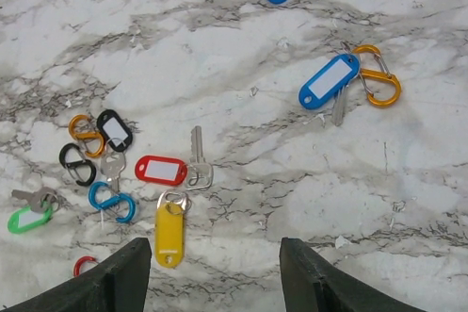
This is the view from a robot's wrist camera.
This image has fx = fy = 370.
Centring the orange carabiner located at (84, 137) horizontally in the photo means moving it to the right.
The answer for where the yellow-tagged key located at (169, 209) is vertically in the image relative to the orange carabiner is down.
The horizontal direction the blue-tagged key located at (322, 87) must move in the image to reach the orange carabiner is left.
